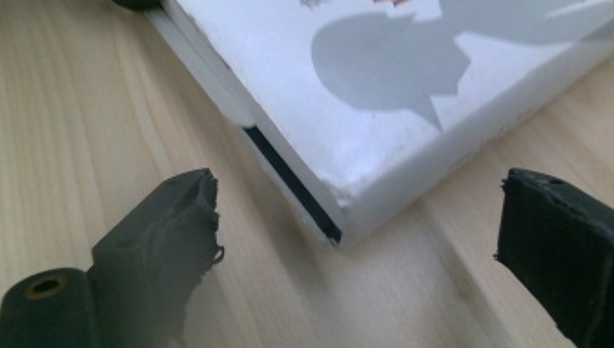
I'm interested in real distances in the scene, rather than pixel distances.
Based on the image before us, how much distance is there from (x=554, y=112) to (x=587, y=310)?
10.3cm

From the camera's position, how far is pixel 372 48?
0.314ft

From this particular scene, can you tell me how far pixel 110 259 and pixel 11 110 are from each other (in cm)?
12.1

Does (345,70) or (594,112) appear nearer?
(345,70)

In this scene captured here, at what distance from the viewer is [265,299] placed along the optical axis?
0.114 metres

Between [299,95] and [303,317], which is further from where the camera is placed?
[303,317]

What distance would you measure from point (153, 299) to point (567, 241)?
0.074 meters

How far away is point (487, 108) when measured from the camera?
3.92 inches

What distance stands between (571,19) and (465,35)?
0.048 m

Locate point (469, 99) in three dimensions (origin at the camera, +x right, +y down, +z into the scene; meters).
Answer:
(0.038, -0.017, 0.091)

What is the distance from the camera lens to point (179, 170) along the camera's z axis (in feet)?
0.442

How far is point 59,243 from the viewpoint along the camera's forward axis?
12.2 cm

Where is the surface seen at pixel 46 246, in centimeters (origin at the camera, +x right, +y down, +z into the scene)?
(-7.8, 2.2, 12.2)

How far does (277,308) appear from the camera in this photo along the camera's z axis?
112mm

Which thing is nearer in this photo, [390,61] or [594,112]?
[390,61]

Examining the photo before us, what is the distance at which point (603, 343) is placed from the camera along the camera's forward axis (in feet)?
0.210

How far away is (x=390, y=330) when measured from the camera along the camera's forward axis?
109 millimetres
